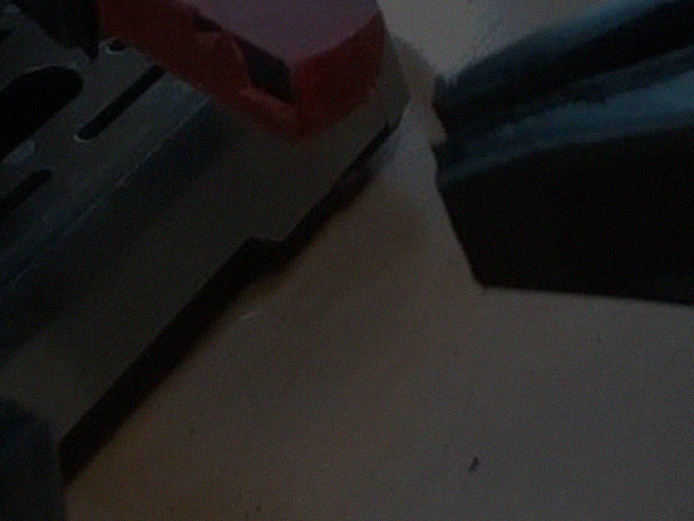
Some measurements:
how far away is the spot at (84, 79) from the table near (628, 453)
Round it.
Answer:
16 centimetres
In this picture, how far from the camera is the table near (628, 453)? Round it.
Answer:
35 centimetres
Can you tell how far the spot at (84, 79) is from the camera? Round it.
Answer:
38 centimetres
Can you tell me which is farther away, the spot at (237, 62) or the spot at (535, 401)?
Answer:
the spot at (535, 401)
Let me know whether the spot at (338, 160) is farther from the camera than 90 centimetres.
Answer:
no
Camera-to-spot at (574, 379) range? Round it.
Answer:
37 centimetres
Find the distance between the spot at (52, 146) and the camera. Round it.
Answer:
36 centimetres
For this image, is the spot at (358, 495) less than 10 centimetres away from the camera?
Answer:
no
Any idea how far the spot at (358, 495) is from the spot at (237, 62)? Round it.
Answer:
15 centimetres
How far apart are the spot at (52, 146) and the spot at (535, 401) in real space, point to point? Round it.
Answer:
13 centimetres
